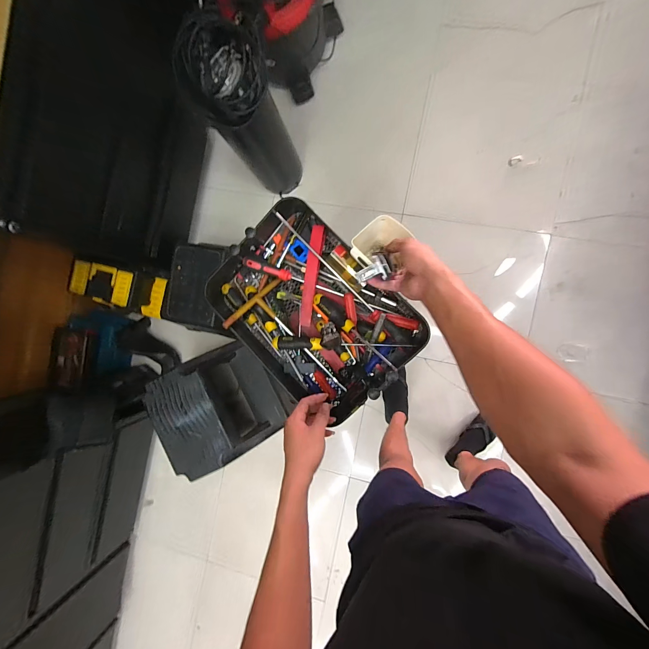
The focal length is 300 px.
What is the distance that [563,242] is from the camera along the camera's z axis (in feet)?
3.938

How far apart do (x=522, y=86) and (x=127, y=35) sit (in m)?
1.490

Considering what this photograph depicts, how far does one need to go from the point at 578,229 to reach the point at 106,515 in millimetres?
2361

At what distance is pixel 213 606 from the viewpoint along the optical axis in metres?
1.573

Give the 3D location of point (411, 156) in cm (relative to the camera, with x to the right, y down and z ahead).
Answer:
(38.1, -73.3, 132.6)

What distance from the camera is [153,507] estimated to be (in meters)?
1.612

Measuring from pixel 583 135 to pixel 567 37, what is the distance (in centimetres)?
40.7

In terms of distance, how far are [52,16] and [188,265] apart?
0.721 m

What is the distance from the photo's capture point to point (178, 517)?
1.587 meters

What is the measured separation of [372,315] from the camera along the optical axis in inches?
25.13

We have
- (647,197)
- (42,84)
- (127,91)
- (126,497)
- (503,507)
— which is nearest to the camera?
(503,507)

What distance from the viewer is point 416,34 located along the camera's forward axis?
136.3 centimetres

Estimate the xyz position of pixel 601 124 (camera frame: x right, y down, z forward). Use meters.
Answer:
(1.125, -0.814, 1.238)

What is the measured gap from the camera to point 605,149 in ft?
4.059

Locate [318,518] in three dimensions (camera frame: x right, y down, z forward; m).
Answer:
(-0.042, 1.346, 2.106)

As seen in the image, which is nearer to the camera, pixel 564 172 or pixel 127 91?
pixel 127 91

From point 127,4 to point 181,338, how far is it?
47.12 inches

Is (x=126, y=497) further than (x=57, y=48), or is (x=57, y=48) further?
(x=126, y=497)

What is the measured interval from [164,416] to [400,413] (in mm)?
880

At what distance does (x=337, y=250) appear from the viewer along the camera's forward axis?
625 millimetres

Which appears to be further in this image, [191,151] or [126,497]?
[126,497]

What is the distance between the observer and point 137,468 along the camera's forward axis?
148.8 cm

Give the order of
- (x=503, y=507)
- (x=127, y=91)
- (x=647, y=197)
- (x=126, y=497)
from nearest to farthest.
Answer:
1. (x=503, y=507)
2. (x=127, y=91)
3. (x=647, y=197)
4. (x=126, y=497)
